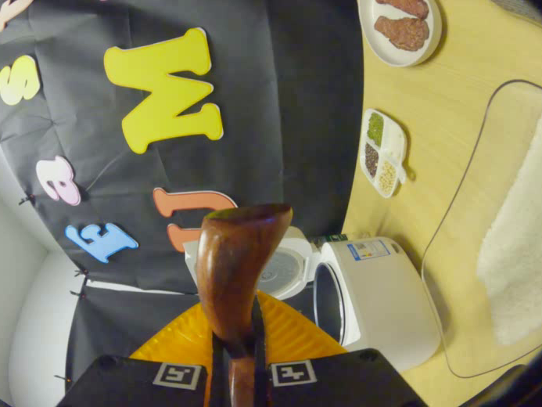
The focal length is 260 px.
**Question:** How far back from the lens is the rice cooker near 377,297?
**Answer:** 304 millimeters.

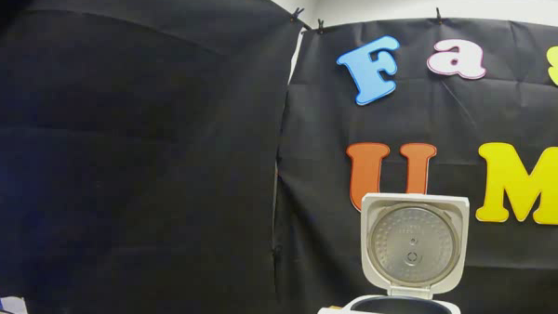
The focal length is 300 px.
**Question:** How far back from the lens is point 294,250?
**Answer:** 1008 millimeters.

